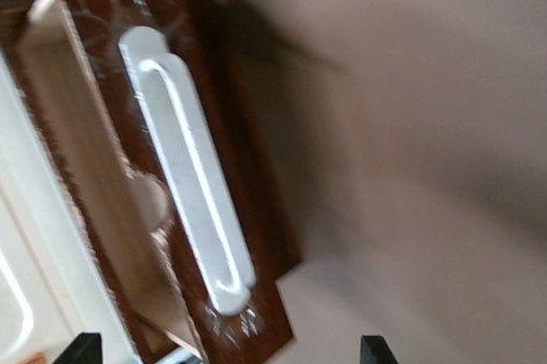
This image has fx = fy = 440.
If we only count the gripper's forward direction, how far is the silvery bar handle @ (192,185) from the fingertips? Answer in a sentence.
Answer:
The axial distance from the jaws to the silvery bar handle @ (192,185) is 0.139 m.
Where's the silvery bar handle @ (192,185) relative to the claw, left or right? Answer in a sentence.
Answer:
Relative to my fingers, the silvery bar handle @ (192,185) is on my left.
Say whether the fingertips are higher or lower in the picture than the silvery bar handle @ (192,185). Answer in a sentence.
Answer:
The fingertips are lower in the picture.
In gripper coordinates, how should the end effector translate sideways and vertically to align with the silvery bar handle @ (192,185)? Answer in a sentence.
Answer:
To center the silvery bar handle @ (192,185) on the tool axis, the gripper moves 0.033 m left and 0.026 m up.
